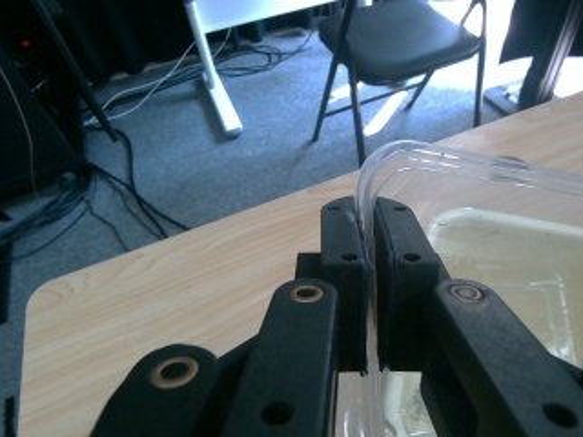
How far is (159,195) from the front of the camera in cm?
139.9

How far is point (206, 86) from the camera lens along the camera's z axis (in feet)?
5.971

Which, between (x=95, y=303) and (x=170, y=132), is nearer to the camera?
(x=95, y=303)

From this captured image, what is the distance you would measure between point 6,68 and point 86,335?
3.280 ft

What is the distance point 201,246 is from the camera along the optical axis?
442 mm

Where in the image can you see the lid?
(523, 195)

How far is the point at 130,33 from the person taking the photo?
5.981 feet

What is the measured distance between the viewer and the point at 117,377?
357 millimetres

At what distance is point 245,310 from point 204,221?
946 millimetres

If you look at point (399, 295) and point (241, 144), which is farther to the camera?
point (241, 144)

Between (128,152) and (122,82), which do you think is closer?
(128,152)

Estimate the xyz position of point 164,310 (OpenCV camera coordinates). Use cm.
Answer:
(-12.1, 8.9, 39.5)

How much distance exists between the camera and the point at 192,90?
1820 millimetres

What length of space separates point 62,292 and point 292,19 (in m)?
1.931

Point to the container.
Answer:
(578,274)

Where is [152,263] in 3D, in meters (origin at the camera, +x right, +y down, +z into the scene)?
(-0.147, 0.048, 0.436)

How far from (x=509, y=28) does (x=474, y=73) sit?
0.309 metres

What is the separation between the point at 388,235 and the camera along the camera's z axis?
0.086 metres

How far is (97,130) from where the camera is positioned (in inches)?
66.86
